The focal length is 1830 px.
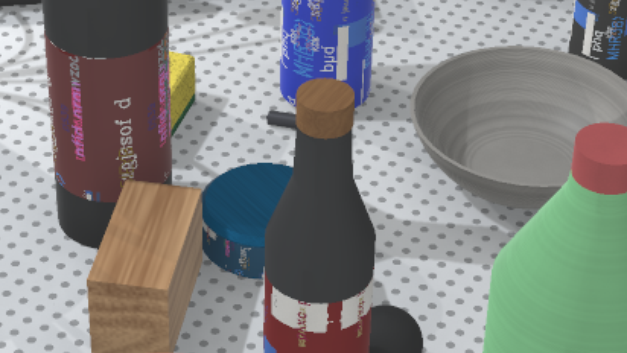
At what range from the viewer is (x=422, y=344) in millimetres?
1090

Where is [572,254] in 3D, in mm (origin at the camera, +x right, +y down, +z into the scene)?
(111, 34, 785)

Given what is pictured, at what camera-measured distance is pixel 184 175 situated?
1256mm

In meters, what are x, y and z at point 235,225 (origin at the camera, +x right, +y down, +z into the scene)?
(-0.049, 0.031, 1.159)

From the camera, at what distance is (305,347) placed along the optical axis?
1004 millimetres

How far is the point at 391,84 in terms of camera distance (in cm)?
134.8

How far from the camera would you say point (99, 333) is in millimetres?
1104

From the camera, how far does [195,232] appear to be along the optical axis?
1.146 m

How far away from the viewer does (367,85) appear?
1316mm

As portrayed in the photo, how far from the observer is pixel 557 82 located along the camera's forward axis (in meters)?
1.298

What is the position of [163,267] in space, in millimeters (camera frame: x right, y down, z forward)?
(-89, 54, 1090)

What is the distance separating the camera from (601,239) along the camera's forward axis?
780 mm
